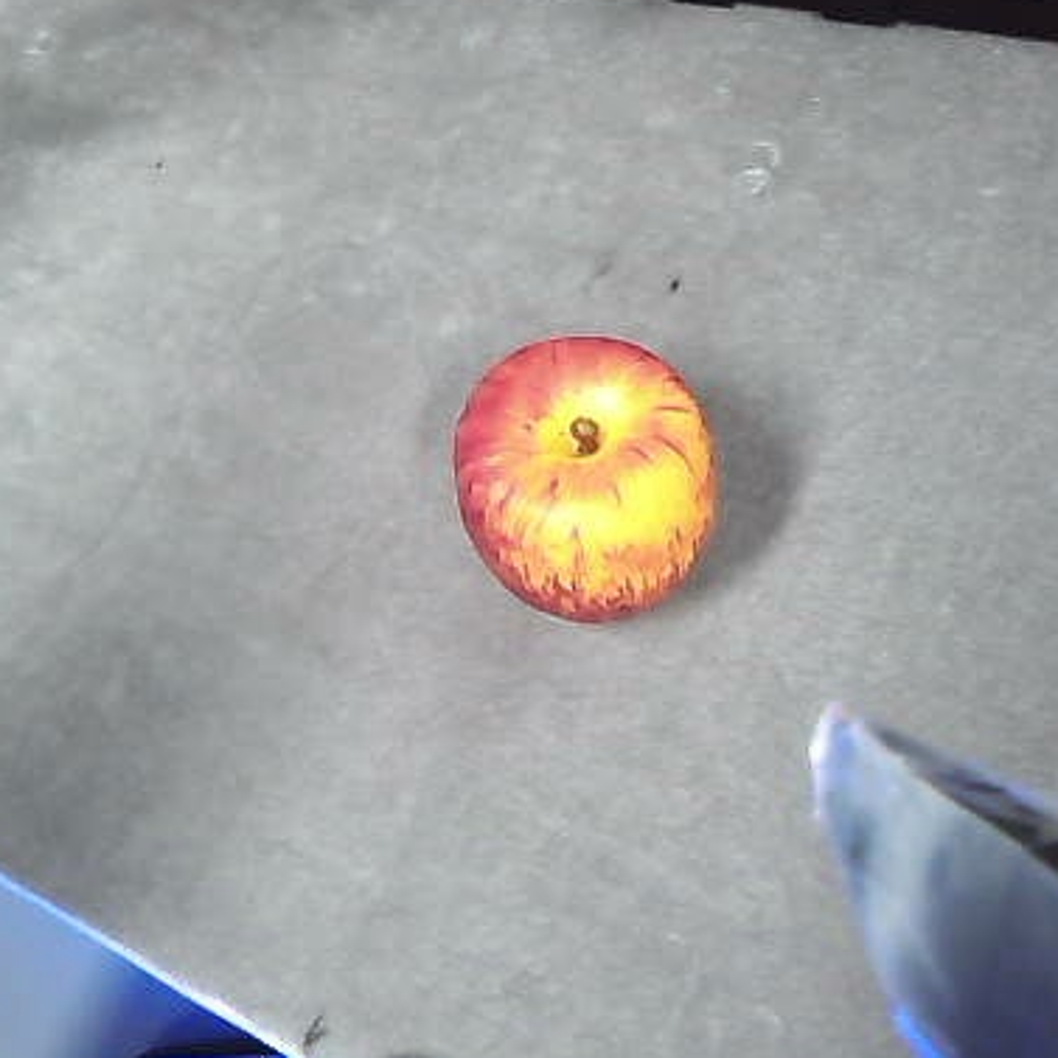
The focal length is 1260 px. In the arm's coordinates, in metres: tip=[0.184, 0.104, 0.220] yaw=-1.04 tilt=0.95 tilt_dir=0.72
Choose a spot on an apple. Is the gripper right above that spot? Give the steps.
Apple: pixel (585, 458)
Going straight down, the gripper lands at: (602, 1049)
Gap right in the picture ≈ 0.013 m
Gap up in the picture ≈ 0.128 m
Picture right, in the arm's axes = (cos(yaw), sin(yaw)) = (cos(-1.04), sin(-1.04)) = (0.506, -0.862)
Picture up, in the arm's axes = (-sin(yaw), cos(yaw)) = (0.862, 0.506)
Move = gap right * picture right + gap up * picture up = 0.013 * (0.506, -0.862) + 0.128 * (0.862, 0.506) = (0.117, 0.054) m
New position = tip + move = (0.184, 0.104) + (0.117, 0.054) = (0.301, 0.158) m
Length of the move = sqrt(0.117^2 + 0.054^2) = 0.129 m
Lined up (within 0.02 m)? 0.129 >= 0.02, so no
